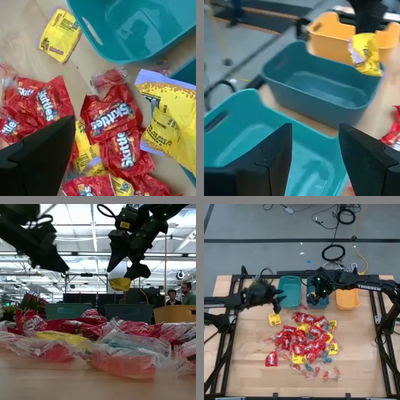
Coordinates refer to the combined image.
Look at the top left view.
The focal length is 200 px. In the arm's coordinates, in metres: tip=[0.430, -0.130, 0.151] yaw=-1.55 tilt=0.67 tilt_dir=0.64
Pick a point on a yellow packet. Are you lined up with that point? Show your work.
Yellow packet: at (185, 132)
Going straight down, the gripper lands at: (148, 122)
Offset right in the picture ≈ 0.025 m
Offset up in the picture ≈ -0.006 m
Picture right, in the arm's axes = (cos(yaw), sin(yaw)) = (cos(-1.55), sin(-1.55)) = (0.021, -1.000)
Picture up, in the arm's axes = (-sin(yaw), cos(yaw)) = (1.000, 0.021)
Move = offset right * picture right + offset up * picture up = 0.025 * (0.021, -1.000) + (-0.006) * (1.000, 0.021) = (-0.005, -0.025) m
Target = tip + move = (0.430, -0.130) + (-0.005, -0.025) = (0.425, -0.155) m
Distance to move = sqrt((-0.005)^2 + (-0.025)^2) = 0.025 m
Lined up (within 0.02 m)? 0.025 >= 0.02, so no
